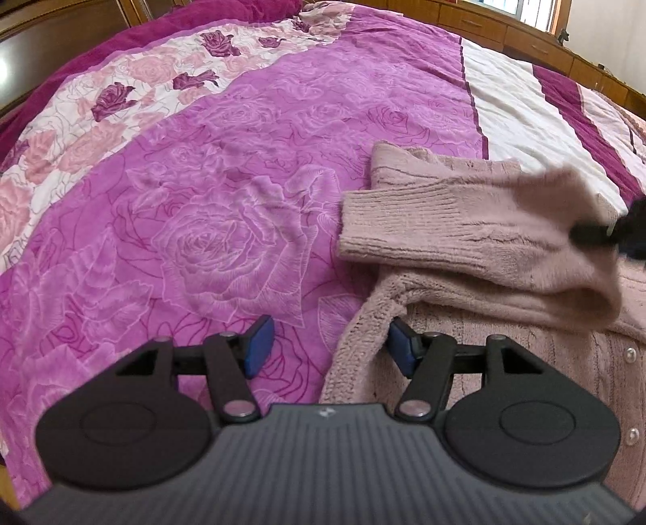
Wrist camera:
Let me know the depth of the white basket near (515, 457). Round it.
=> I can't answer that: there isn't a white basket in the photo.
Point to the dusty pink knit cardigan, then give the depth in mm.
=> (538, 342), 144 mm
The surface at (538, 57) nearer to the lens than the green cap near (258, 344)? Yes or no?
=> I don't see a green cap.
